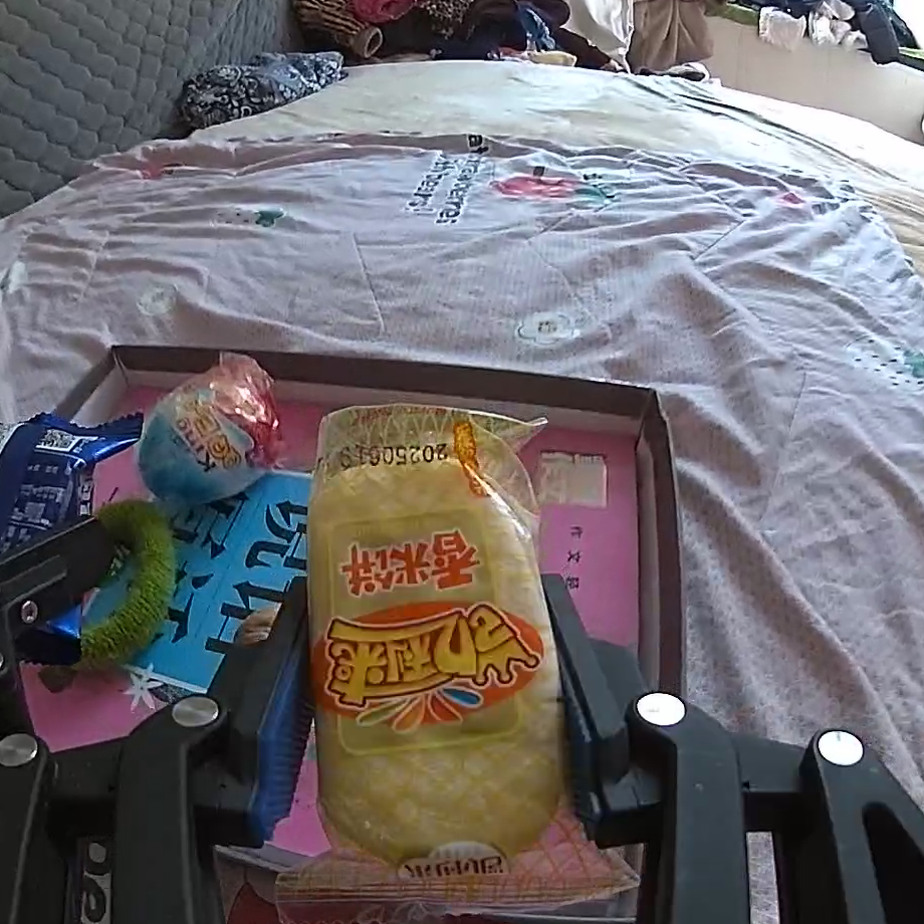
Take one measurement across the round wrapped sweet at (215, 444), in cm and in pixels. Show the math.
Real size ≈ 5.6 cm
Opposite edges: (176, 386), (246, 488)
Size in the image = sqrt((246 - 176)^2 + (488 - 386)^2) = 124 px
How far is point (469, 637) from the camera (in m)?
0.092
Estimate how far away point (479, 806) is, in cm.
7.5
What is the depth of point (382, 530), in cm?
10.6
